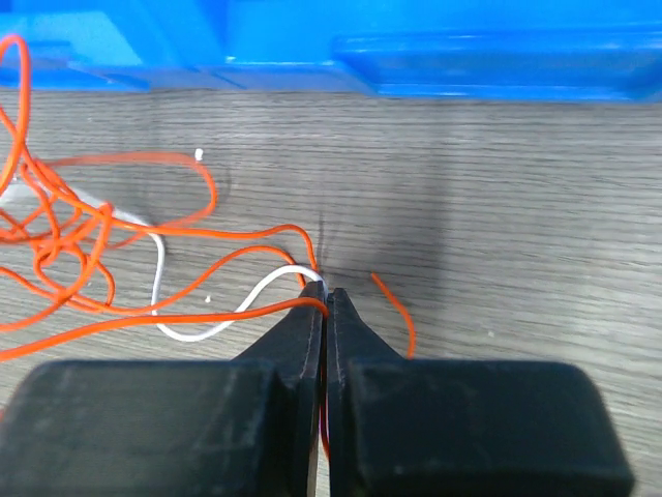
my fingertips and the blue bin near <474, 49>: how far apart?
around 95mm
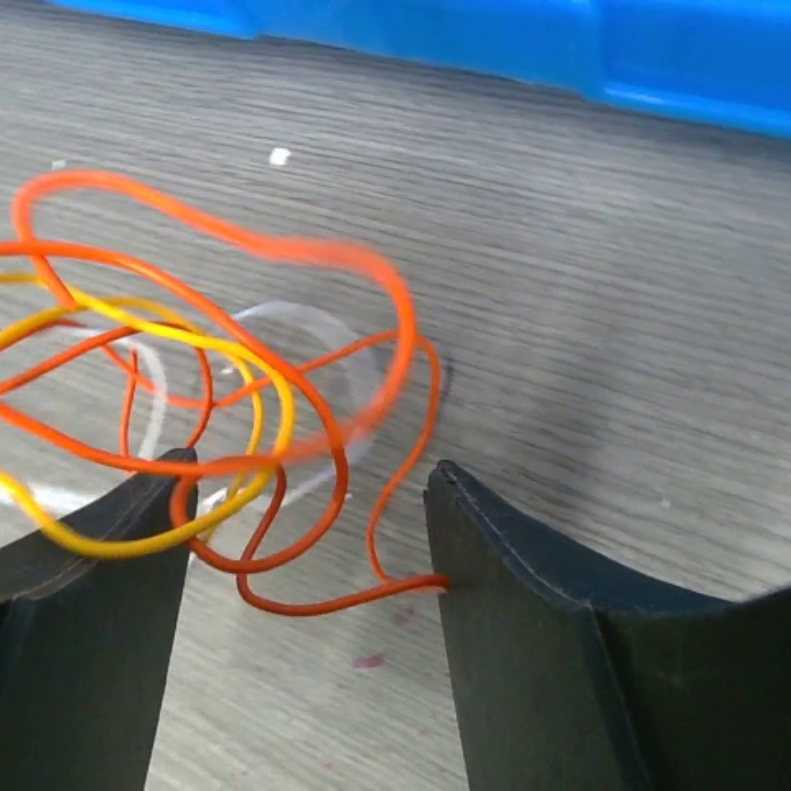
my fingertips and the blue bin near <744, 65>: how far apart?
around 113mm
